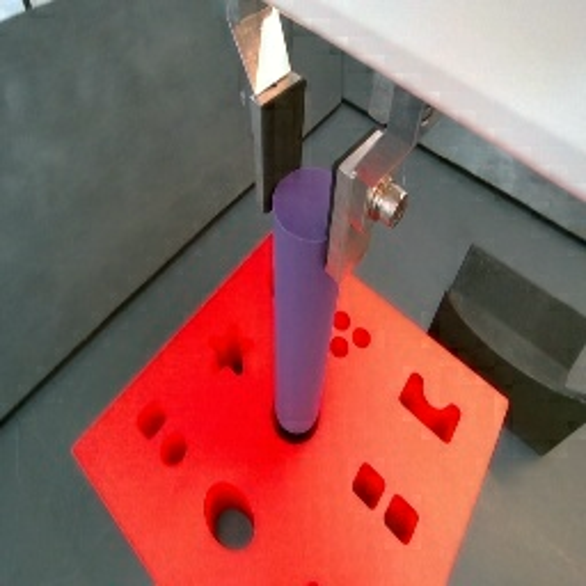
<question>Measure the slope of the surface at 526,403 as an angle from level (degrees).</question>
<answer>Approximately 90 degrees</answer>
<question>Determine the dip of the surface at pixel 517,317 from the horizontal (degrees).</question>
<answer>Approximately 53 degrees</answer>
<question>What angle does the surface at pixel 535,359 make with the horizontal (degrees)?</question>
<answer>Approximately 1 degree</answer>
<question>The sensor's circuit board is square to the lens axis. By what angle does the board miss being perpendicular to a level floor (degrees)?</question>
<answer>Approximately 52 degrees</answer>
